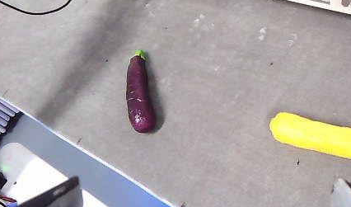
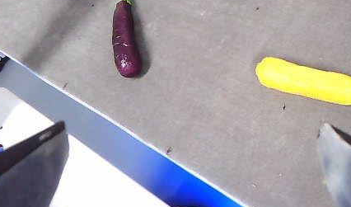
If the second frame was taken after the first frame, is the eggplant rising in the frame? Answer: yes
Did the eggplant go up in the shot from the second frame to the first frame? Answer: no
